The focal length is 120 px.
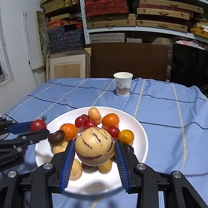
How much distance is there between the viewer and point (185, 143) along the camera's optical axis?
0.810 ft

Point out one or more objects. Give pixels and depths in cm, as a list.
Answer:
- striped melon (93, 145): 10.6 cm

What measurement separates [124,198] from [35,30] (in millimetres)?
1795

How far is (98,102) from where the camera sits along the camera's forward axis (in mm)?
468

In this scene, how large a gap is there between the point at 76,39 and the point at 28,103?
119.3cm

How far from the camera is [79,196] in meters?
0.179

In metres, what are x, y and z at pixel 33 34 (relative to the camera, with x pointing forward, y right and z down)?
(1.215, -0.880, -0.921)

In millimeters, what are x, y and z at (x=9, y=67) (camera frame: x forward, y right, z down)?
(1070, -1073, -442)

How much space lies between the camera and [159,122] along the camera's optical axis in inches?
13.59

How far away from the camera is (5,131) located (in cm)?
15.0

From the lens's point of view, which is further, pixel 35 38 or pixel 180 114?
pixel 35 38

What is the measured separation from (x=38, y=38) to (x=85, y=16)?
2.267 feet

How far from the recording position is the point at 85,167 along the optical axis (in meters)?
0.231

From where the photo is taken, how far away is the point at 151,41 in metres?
1.138

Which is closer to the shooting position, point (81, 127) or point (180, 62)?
point (81, 127)

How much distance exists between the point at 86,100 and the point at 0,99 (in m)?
1.196

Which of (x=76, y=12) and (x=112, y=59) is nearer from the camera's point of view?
(x=112, y=59)

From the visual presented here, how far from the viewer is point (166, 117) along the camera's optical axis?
36.0cm
